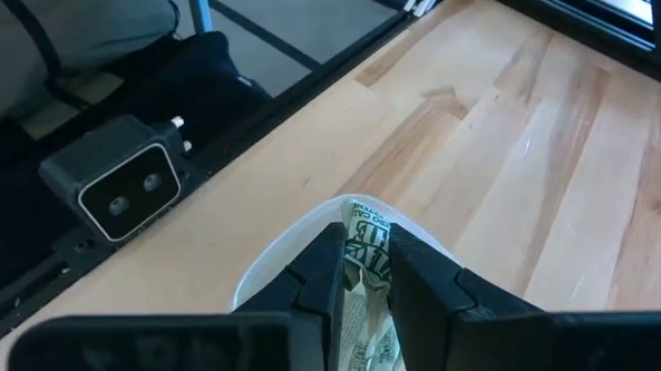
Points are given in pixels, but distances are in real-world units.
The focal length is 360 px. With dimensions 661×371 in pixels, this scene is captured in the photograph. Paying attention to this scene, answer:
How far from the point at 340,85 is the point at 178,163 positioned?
0.147m

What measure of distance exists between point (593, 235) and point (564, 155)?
0.235 ft

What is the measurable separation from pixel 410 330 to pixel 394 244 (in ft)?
0.067

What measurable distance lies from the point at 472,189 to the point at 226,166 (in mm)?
164

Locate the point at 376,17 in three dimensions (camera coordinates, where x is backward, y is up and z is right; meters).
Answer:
(-1.845, 0.860, 0.234)

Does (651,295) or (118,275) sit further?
(651,295)

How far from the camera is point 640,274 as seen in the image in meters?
0.228

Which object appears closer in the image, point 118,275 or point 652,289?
point 118,275

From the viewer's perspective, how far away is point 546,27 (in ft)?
1.312

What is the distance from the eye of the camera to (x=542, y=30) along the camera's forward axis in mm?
394

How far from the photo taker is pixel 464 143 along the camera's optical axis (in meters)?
0.273

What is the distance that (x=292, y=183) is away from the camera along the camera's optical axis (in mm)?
230

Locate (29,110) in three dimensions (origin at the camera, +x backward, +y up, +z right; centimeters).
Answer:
(-40.6, 8.3, -33.5)

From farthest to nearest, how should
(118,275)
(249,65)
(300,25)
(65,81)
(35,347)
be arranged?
(300,25) → (249,65) → (65,81) → (118,275) → (35,347)

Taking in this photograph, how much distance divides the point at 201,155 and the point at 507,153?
221 mm

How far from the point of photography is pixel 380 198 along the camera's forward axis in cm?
23.3

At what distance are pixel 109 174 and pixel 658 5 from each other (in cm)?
46.8

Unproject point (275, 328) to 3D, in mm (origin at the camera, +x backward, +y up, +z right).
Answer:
(-36, -14, -5)

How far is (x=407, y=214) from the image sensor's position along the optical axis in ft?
0.752

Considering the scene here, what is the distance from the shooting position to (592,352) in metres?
0.037

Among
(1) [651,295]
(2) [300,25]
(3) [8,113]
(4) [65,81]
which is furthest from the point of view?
(2) [300,25]

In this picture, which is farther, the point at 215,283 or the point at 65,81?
the point at 65,81

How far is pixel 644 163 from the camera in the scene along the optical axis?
0.291 meters
